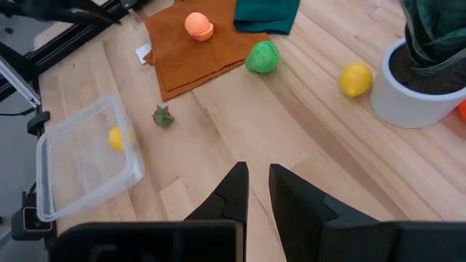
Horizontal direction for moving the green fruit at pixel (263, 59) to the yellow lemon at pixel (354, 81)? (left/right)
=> Right.
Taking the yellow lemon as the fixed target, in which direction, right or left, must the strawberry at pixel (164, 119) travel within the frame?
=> Right.
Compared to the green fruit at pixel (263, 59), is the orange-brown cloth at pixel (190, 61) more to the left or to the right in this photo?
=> Left.
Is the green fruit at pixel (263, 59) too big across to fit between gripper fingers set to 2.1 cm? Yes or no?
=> Yes.
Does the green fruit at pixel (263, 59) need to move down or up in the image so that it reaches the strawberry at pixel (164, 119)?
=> Down.
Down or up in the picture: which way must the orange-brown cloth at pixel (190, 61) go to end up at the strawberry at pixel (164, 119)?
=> Down.
